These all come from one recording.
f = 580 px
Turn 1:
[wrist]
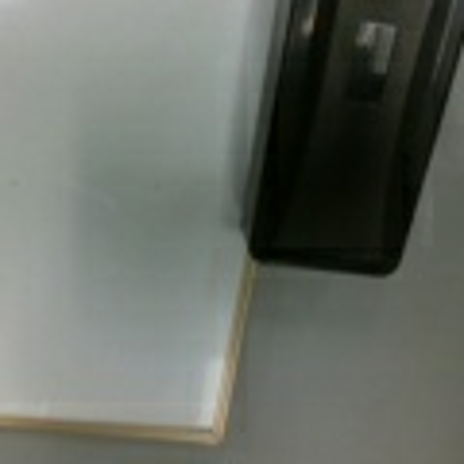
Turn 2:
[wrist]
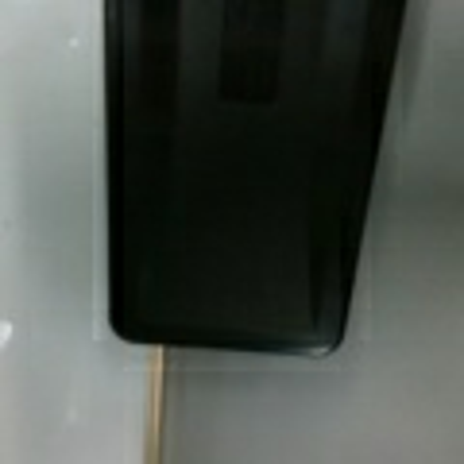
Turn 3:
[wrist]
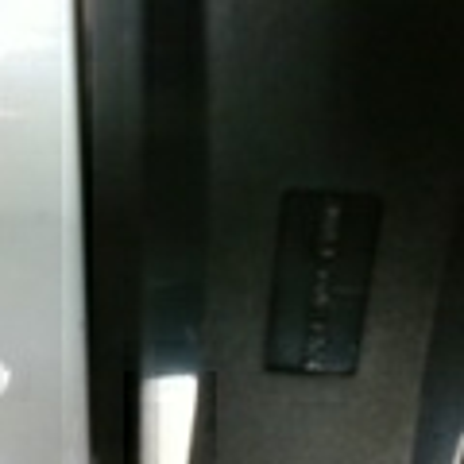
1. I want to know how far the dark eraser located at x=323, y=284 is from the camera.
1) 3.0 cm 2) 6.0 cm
2
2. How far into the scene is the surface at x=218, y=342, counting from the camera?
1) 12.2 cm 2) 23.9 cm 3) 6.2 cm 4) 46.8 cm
3
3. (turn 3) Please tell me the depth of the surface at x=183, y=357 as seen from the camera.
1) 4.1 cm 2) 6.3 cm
2
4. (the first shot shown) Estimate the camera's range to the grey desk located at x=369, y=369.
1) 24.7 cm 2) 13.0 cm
1
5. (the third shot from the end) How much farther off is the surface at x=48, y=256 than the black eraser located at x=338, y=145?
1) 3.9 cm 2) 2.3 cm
1
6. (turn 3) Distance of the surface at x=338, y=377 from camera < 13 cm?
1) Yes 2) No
1
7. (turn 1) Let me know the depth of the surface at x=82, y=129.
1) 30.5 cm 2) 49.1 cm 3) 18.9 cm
3
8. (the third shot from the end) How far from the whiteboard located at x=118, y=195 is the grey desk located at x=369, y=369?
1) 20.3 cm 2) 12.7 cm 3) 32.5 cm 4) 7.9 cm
2
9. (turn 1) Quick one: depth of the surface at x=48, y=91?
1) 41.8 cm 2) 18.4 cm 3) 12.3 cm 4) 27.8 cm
2
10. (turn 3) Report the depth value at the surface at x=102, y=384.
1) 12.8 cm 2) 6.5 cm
2
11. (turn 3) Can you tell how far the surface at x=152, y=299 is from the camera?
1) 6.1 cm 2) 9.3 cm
1
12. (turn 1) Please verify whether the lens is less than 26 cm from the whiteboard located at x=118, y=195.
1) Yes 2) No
1
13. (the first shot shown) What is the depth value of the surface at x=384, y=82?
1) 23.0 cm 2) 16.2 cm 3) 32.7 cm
2
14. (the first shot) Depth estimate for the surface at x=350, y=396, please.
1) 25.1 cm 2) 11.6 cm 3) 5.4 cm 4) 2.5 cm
1
